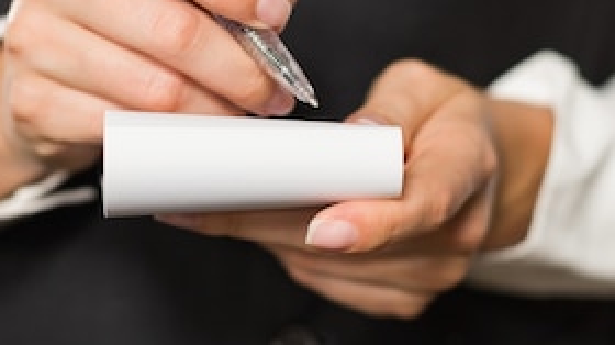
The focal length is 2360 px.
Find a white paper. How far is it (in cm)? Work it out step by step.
Location: (242, 163)
Opposite edges: (104, 165), (403, 161)
Span in pixels = √((403 - 104)² + (165 - 161)²) = 299 px
Physical span ≈ 9.8 cm
Distance = focal length · physical span / span in pixels = 2360 · 9.8 / 299 = 77.4 cm
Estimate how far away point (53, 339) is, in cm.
105.5
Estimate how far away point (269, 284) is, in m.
1.016
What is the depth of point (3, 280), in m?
1.074
